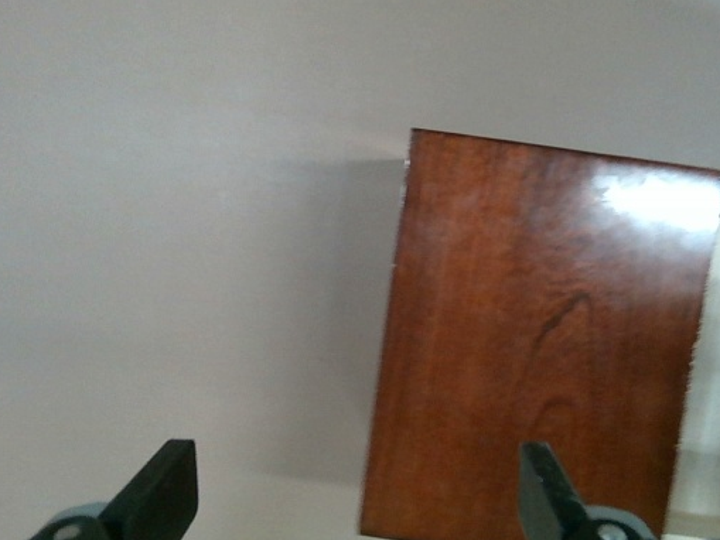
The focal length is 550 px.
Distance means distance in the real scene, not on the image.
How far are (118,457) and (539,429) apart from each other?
53.2 cm

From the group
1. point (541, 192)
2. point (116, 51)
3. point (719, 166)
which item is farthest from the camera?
point (116, 51)

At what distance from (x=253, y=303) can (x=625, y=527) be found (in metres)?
0.601

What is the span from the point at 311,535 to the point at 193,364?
262 millimetres

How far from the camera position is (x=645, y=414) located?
0.440 metres

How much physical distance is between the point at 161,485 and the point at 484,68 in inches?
24.11

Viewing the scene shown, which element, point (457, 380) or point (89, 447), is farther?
point (89, 447)

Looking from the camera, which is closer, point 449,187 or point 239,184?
point 449,187

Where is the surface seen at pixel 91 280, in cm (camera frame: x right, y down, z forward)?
(-33.0, 1.3, 69.3)

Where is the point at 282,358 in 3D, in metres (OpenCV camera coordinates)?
(-0.095, 0.108, 0.681)

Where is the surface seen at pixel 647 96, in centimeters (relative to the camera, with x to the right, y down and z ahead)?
(33.9, -20.5, 62.2)

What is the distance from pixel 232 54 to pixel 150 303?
1.042ft

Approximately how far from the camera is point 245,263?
0.676 metres

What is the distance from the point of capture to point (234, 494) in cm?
69.9

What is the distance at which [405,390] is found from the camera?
455 millimetres

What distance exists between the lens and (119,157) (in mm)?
679

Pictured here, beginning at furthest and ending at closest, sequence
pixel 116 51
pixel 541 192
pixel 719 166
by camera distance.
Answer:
1. pixel 116 51
2. pixel 719 166
3. pixel 541 192

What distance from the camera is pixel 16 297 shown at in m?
0.702

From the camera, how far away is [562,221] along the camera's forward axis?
43.4 cm

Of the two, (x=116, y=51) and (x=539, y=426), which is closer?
(x=539, y=426)

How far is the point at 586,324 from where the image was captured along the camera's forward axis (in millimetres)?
439

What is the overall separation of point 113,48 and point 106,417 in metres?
0.453

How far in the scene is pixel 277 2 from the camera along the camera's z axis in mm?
649
